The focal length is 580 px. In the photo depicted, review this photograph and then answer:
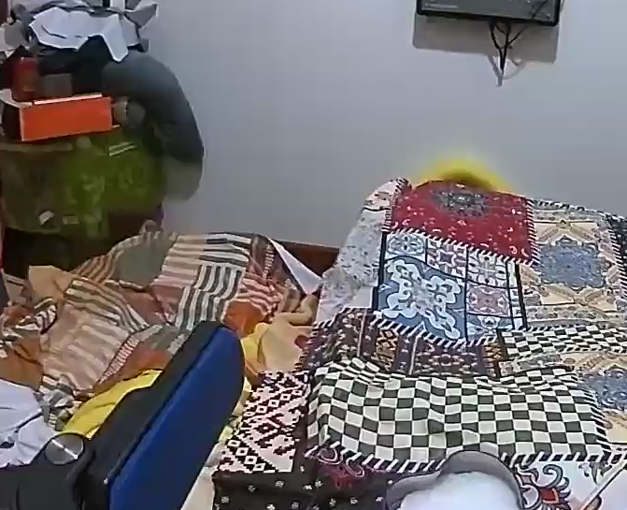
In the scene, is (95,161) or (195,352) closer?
(195,352)

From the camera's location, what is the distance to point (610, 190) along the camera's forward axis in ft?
5.060

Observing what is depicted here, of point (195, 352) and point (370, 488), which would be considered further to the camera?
point (370, 488)

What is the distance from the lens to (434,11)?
1.455 metres

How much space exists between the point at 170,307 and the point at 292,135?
853 mm

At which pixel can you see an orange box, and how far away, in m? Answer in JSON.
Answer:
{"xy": [65, 114], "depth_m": 1.474}

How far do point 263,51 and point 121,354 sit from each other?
1.147 metres

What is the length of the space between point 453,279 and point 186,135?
4.001 feet

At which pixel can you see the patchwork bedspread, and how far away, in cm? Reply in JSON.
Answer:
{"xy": [575, 311], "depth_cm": 76.7}

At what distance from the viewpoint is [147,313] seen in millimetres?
1057

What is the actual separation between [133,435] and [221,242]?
1.192m

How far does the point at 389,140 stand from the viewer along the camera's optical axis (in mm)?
1697

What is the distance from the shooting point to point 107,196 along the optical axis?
1.637 meters

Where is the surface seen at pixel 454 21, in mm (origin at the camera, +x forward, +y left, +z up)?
(1504, -384, 664)

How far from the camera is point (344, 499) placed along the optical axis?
41.1 centimetres

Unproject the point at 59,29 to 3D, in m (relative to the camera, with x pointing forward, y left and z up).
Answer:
(1.504, 0.797, 0.606)

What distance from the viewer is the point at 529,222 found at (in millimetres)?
942

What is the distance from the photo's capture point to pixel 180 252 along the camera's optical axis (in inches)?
49.68

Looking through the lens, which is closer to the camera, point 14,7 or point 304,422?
point 304,422
